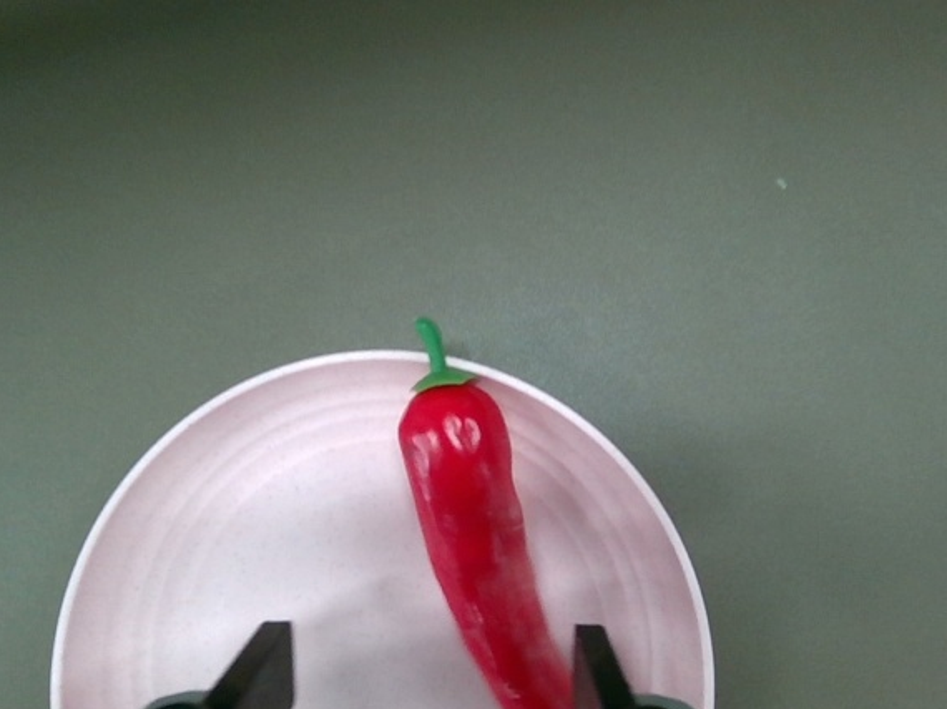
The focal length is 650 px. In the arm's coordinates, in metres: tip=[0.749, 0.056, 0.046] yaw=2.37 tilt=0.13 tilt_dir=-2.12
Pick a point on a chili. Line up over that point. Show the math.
Chili: at (477, 542)
Where the gripper would land: (444, 611)
Gap right in the image ≈ 0.011 m
Gap up in the image ≈ 0.023 m
Image right, in the arm's axes = (cos(yaw), sin(yaw)) = (cos(2.37), sin(2.37)) = (-0.717, 0.697)
Image up, in the arm's axes = (-sin(yaw), cos(yaw)) = (-0.697, -0.717)
Move = gap right × image right + gap up × image up = 0.011 × (-0.717, 0.697) + 0.023 × (-0.697, -0.717) = (-0.024, -0.009) m
Goal = tip + move = (0.749, 0.056) + (-0.024, -0.009) = (0.725, 0.047) m
Distance to move = √((-0.024)² + (-0.009)²) = 0.026 m
Lined up to begin with (within 0.02 m)? 0.026 ≥ 0.02, so no
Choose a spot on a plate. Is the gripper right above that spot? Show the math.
Plate: at (255, 498)
Where the gripper would land: (444, 611)
Gap right in the image ≈ -0.063 m
Gap up in the image ≈ 0.035 m
Image right, in the arm's axes = (cos(yaw), sin(yaw)) = (cos(2.37), sin(2.37)) = (-0.717, 0.697)
Image up, in the arm's axes = (-sin(yaw), cos(yaw)) = (-0.697, -0.717)
Move = gap right × image right + gap up × image up = -0.063 × (-0.717, 0.697) + 0.035 × (-0.697, -0.717) = (0.021, -0.069) m
Goal = tip + move = (0.749, 0.056) + (0.021, -0.069) = (0.770, -0.013) m
Distance to move = √(0.021² + (-0.069)²) = 0.072 m
Lined up (within 0.02 m)? 0.072 ≥ 0.02, so no
